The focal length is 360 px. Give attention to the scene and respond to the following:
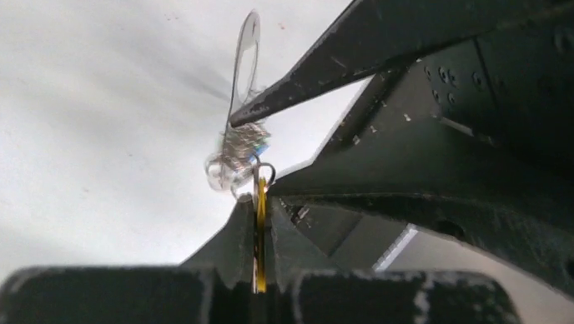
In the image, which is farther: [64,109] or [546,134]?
[64,109]

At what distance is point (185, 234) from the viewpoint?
16.40 inches

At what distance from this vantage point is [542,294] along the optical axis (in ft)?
1.582

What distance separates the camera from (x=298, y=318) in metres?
0.034

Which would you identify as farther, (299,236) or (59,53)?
(59,53)

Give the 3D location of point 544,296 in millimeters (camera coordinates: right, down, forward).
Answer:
(331, 173, 483)

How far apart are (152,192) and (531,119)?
1.228ft

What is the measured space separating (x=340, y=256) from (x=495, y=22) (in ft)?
1.310

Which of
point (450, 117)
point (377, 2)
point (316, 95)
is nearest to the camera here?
point (377, 2)

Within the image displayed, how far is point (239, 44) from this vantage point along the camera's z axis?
0.355m

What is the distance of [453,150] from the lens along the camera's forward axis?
0.386 feet

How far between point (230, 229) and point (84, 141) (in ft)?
1.110

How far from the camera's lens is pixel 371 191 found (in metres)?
0.116

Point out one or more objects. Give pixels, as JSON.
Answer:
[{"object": "grey oval keyring", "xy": [252, 19]}]

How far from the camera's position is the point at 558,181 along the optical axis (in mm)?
84

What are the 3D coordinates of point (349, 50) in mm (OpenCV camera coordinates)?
(17, -30, 97)

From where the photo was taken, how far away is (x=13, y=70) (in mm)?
341

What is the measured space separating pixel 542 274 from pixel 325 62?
0.246 ft
